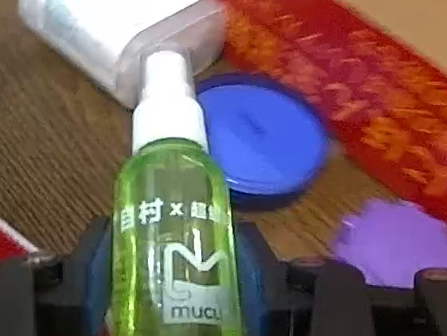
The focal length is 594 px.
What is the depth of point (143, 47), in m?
0.248
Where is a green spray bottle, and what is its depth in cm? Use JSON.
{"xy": [177, 268], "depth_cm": 11.9}
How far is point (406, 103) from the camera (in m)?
0.225
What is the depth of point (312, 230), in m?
0.232
